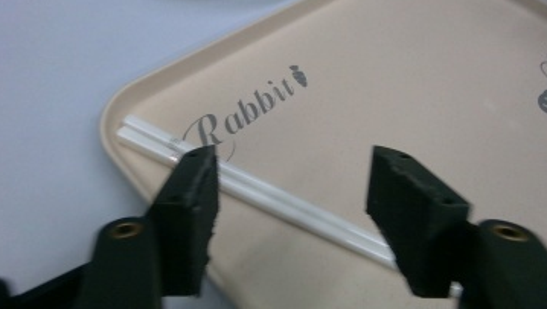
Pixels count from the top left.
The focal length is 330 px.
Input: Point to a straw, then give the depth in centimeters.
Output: [262, 192], 18cm
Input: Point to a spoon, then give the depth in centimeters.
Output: I can't answer that: there isn't a spoon in the photo.
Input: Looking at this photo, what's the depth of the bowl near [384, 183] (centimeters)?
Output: This image doesn't seem to have a bowl in it.
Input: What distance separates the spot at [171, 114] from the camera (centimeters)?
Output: 19cm, roughly.
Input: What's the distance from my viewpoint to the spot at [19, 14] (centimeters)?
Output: The spot at [19, 14] sits about 22cm away.
